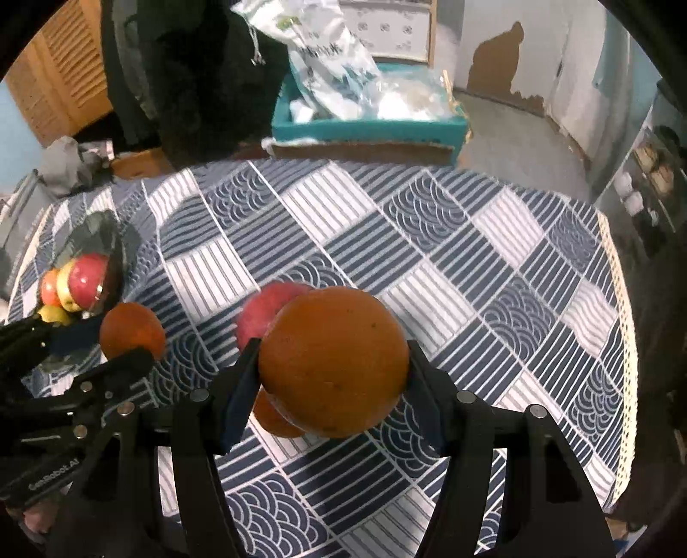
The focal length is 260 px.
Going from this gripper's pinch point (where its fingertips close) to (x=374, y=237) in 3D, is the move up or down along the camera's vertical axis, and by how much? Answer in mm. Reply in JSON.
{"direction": "up", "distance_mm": 76}

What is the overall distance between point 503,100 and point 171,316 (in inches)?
71.99

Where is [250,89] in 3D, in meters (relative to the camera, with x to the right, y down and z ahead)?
(-0.182, -0.418, 0.462)

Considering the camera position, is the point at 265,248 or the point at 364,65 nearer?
the point at 265,248

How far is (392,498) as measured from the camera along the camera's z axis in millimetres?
144

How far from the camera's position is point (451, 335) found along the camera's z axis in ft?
0.703

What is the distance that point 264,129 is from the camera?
2.141 ft

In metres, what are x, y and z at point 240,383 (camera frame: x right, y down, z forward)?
(-0.032, 0.036, 0.082)

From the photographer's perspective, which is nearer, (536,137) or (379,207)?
(379,207)

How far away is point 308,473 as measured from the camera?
0.162 meters

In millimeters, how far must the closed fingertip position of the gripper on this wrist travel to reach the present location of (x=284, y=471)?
124

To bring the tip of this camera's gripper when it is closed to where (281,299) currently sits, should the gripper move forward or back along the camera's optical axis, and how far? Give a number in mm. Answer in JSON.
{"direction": "forward", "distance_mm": 44}

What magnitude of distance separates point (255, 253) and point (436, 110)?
0.398m

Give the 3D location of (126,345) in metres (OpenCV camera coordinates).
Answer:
(-0.115, 0.038, 0.111)

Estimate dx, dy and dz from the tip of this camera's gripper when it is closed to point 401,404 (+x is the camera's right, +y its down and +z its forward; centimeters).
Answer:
(5.5, 6.6, 6.2)

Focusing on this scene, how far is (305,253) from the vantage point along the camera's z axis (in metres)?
0.256

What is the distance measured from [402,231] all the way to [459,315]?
10.0 centimetres

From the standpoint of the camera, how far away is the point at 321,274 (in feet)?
0.813

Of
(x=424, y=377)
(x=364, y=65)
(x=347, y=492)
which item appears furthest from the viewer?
(x=364, y=65)

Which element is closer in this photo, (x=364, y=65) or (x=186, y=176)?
(x=186, y=176)

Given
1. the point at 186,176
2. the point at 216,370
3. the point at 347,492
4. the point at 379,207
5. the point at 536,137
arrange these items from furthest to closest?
the point at 536,137, the point at 186,176, the point at 379,207, the point at 216,370, the point at 347,492

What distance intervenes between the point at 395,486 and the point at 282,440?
0.097 meters

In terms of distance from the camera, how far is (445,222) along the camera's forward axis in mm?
255

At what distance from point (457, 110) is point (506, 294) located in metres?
0.327

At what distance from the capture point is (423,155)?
43.0 cm

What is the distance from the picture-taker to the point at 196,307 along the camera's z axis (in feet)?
0.753

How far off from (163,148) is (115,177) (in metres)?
0.324
